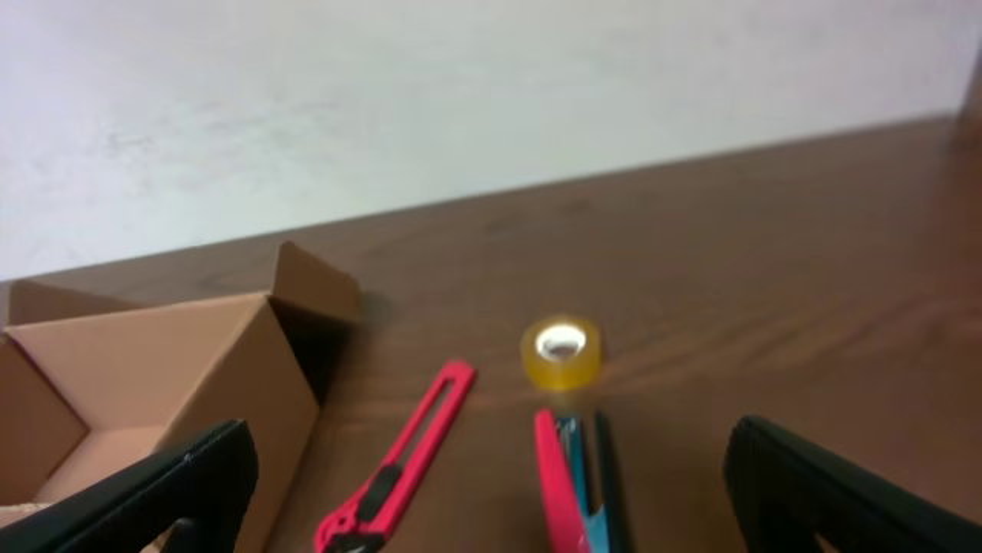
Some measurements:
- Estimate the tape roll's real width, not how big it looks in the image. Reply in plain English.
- Best guess: 5.2 cm.
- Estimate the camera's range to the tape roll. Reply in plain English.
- Its depth is about 35.3 cm.
